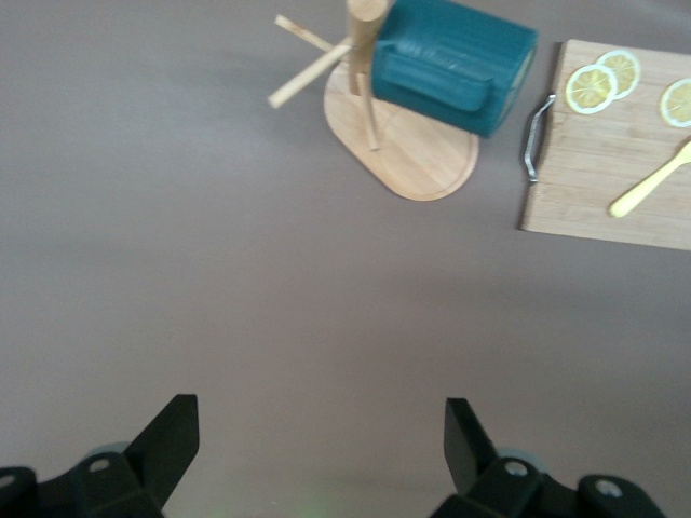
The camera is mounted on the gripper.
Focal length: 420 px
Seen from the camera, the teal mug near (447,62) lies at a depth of 271 mm.
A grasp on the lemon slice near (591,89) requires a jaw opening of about 65 mm.
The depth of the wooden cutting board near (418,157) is 544 mm.
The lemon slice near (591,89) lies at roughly 521 mm from the camera.
